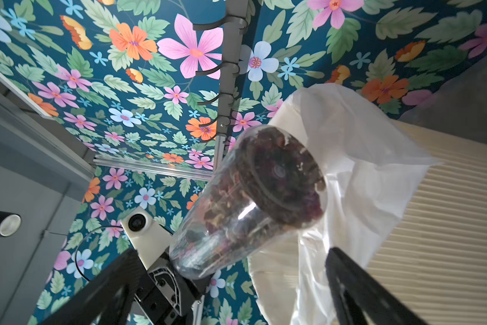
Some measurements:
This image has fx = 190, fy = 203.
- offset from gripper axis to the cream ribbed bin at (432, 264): 179 mm to the right, then 74 mm down.
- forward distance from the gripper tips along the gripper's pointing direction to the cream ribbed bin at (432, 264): 48 mm.
